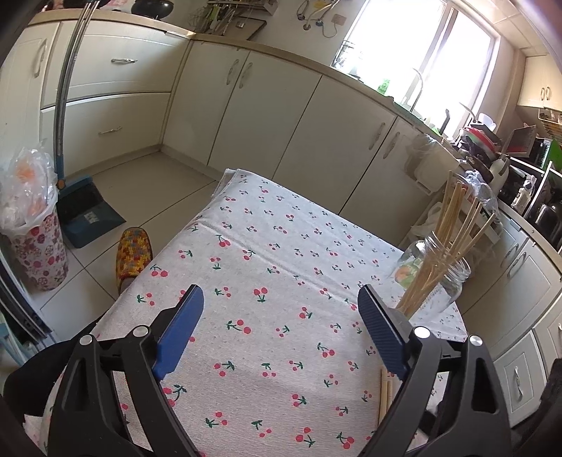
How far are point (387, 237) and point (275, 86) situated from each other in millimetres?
909

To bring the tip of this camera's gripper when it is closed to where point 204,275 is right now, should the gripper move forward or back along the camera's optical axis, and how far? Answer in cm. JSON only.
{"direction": "forward", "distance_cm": 4.8}

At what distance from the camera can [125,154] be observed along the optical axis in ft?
2.918

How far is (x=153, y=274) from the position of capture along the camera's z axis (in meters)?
0.153

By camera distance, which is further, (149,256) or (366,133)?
(366,133)

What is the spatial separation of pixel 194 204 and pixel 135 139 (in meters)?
0.531

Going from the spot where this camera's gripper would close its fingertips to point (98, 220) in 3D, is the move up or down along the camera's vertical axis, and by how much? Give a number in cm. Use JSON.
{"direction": "up", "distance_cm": 6.3}

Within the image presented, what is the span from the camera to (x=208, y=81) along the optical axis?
34.62 inches

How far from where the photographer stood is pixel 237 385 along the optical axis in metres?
0.116

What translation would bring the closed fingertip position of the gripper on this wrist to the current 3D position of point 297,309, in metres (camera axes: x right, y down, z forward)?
(0.017, 0.041, 0.064)

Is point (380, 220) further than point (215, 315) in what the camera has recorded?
Yes

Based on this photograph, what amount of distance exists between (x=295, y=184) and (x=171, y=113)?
2.743 ft

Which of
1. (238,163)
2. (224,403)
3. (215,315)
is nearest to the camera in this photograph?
(224,403)

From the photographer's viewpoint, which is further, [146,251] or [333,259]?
[146,251]

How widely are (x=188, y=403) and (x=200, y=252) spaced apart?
0.446 ft

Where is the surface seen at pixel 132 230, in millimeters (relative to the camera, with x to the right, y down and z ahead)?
(-398, 4, 491)

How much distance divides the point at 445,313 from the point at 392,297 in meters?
0.220

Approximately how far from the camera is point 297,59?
2.432ft

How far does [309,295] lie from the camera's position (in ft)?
0.707

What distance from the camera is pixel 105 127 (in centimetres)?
66.2

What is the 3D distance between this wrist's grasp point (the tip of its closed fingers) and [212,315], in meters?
0.064

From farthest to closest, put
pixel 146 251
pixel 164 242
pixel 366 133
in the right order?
pixel 366 133 → pixel 164 242 → pixel 146 251

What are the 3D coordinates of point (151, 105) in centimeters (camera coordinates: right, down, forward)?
(-67.5, -64.7, 85.8)

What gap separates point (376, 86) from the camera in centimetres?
115.3

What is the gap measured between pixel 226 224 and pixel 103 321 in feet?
0.553

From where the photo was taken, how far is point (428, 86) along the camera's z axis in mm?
1025

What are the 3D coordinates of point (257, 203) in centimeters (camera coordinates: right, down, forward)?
(-3.1, -3.8, 31.2)
